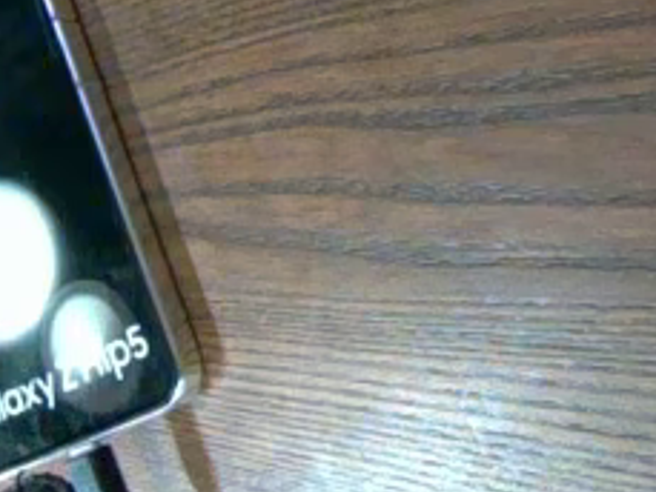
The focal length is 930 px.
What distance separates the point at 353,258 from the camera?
0.511 ft

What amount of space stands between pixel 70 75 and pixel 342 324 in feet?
0.269

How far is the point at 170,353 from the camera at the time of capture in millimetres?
196

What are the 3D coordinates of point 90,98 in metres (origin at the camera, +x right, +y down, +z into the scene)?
(-0.046, -0.030, 0.201)

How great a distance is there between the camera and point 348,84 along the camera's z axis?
0.148 m

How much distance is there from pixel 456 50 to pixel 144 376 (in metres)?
0.105

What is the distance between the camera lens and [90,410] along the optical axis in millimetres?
214

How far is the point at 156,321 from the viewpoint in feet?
0.647

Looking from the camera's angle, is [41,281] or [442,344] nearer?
[442,344]

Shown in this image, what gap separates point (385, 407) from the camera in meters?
0.158

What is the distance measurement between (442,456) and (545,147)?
55mm

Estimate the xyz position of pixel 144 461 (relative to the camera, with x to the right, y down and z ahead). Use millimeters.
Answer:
(-39, 48, 226)

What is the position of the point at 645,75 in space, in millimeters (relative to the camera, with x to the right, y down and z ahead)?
(38, -21, 107)

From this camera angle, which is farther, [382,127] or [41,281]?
[41,281]

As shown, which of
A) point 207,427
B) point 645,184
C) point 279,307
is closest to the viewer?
point 645,184

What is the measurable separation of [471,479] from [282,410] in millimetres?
46

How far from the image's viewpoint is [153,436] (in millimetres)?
220

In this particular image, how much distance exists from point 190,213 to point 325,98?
0.047 m

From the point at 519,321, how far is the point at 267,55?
0.212 ft

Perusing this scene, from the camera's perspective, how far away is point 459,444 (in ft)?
0.478

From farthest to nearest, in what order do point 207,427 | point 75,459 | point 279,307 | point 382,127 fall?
point 75,459, point 207,427, point 279,307, point 382,127

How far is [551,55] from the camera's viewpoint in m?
0.117
